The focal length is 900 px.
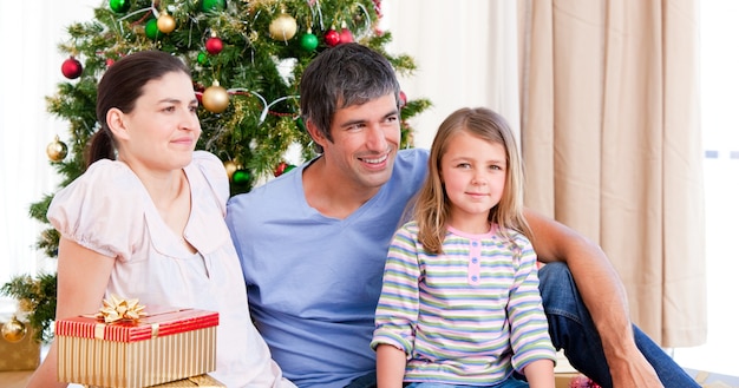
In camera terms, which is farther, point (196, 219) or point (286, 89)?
point (286, 89)

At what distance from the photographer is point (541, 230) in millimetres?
2094

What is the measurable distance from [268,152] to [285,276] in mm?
519

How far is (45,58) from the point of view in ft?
12.7

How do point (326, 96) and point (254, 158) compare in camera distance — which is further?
point (254, 158)

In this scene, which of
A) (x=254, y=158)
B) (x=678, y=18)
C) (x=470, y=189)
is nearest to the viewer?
(x=470, y=189)

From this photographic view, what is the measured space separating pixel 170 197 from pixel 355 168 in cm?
43

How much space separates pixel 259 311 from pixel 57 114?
111cm

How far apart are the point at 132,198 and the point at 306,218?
0.51 m

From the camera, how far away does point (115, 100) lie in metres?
1.82

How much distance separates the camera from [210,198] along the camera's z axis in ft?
6.62

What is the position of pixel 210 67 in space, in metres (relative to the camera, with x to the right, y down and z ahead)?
(-0.47, -0.37, 2.66)

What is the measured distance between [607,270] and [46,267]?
8.80 feet

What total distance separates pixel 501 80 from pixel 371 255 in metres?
1.96

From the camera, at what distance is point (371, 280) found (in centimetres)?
216

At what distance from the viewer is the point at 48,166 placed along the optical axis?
12.7ft

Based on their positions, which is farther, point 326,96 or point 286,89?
point 286,89

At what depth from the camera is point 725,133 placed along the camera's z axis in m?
3.82

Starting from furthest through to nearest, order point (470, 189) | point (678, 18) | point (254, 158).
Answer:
point (678, 18) > point (254, 158) > point (470, 189)

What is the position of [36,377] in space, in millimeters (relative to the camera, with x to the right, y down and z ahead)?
(-650, 359, 1758)

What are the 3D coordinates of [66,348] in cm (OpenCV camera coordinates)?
(-49, 25, 147)

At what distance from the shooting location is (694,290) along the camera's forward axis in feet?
12.3

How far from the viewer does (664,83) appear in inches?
144
